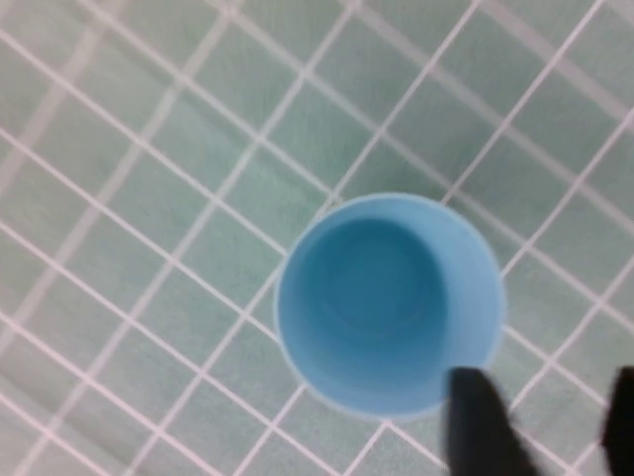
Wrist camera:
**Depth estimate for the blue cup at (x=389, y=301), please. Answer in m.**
0.31 metres

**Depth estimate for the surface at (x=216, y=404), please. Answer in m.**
0.33 metres

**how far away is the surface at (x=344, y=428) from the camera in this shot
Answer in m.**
0.33 metres

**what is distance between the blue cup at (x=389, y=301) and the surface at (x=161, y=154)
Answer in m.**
0.14 metres

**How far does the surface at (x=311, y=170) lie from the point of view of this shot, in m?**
0.31 metres

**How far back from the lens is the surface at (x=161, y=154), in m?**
0.32 metres

